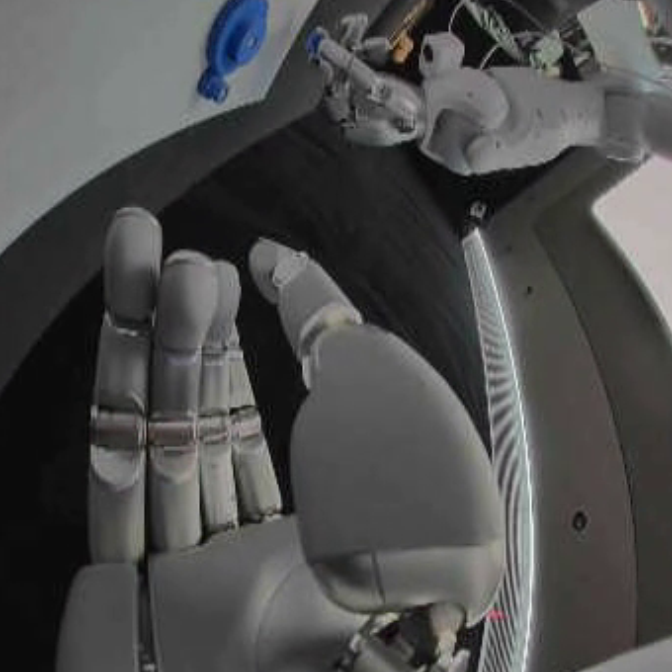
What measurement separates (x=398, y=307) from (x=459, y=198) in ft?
6.503

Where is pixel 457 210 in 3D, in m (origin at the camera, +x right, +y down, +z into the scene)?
(1.334, -1.080, 2.687)

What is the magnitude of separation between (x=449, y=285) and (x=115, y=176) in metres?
2.082

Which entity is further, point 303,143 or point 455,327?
point 455,327

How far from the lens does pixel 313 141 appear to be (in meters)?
1.297

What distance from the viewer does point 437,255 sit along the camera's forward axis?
1968 mm

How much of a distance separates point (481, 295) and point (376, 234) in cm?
142.4

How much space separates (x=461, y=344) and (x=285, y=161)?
1.405 m

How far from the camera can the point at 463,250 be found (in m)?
2.694

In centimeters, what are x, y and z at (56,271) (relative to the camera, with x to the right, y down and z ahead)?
(-20.4, -4.6, 12.5)

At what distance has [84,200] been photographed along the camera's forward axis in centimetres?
12.2

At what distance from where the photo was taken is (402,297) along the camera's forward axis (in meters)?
1.345

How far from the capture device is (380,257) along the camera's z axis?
132.0 centimetres

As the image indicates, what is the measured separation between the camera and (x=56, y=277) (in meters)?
0.128

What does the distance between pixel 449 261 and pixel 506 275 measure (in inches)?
21.58

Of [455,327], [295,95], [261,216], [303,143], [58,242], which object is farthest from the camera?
[455,327]

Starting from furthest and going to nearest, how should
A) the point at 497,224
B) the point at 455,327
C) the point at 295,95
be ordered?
the point at 497,224
the point at 455,327
the point at 295,95

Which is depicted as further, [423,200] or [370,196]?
[423,200]

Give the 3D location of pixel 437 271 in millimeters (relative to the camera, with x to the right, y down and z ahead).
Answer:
(729, -368, 1850)

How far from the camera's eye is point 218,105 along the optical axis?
8.44 inches

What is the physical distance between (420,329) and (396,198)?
32.92 inches

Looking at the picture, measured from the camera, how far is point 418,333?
1343mm

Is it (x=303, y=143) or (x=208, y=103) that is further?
(x=303, y=143)
